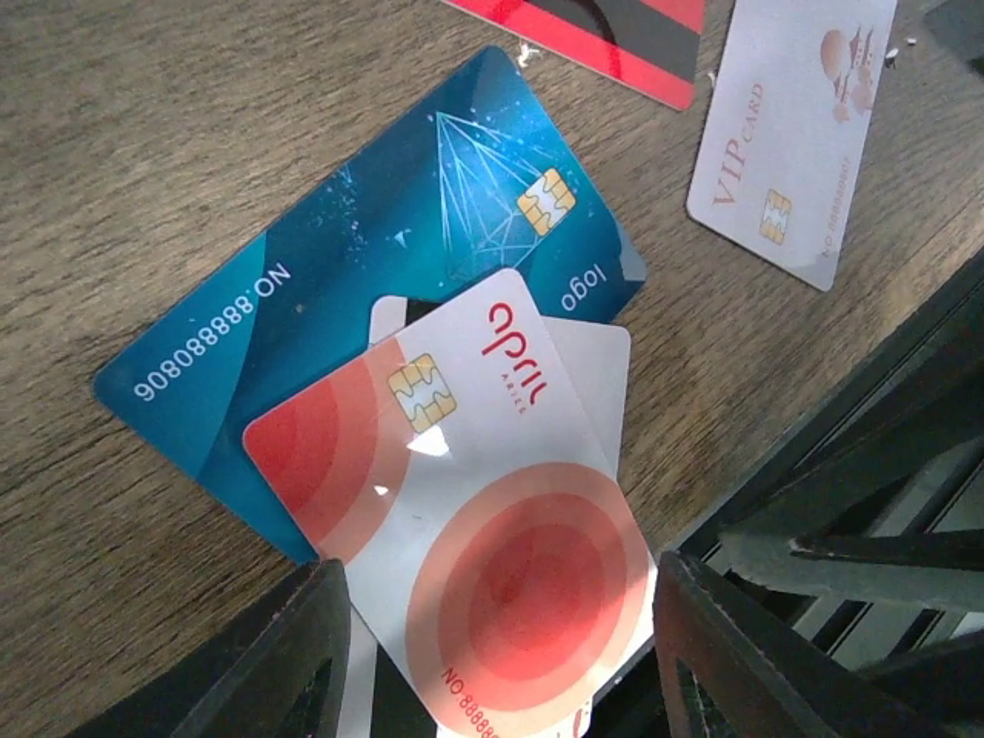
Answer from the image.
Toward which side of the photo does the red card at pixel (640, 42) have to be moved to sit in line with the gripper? left
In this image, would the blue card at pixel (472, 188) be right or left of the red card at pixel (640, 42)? left
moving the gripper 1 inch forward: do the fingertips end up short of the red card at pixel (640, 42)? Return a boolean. true
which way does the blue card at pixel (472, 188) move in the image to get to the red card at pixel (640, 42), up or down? up
